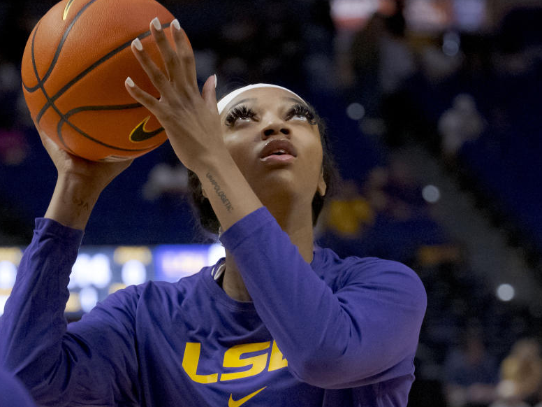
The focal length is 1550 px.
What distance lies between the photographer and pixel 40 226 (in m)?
3.65

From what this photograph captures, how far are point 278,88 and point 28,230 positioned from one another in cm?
1298

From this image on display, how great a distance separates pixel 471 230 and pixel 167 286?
52.7 ft

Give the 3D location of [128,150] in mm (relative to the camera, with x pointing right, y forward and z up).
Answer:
(-348, 3765, 128)

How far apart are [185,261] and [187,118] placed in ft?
39.5

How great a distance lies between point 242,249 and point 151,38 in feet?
2.56

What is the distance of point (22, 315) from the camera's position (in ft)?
11.2

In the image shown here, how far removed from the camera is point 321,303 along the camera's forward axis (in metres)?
2.93

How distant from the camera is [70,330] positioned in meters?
3.70

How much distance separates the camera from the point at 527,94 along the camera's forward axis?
21.7 metres

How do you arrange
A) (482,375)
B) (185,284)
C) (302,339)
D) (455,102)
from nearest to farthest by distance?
1. (302,339)
2. (185,284)
3. (482,375)
4. (455,102)

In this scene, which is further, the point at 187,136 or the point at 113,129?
the point at 113,129

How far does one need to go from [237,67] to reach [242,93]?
50.3 ft

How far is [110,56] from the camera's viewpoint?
3.48 m

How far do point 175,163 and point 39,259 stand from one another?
539 inches

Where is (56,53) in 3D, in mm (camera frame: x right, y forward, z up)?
(-502, 3626, 351)

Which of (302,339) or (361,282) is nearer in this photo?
(302,339)

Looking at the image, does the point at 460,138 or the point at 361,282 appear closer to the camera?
the point at 361,282

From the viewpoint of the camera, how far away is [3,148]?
1781 cm

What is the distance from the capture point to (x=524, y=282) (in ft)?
61.2

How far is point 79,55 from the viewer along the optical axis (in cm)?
355

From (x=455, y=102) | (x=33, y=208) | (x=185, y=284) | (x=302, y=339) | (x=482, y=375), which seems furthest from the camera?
(x=455, y=102)

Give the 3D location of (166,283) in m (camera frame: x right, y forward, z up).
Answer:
(-0.27, 4.07, -0.21)
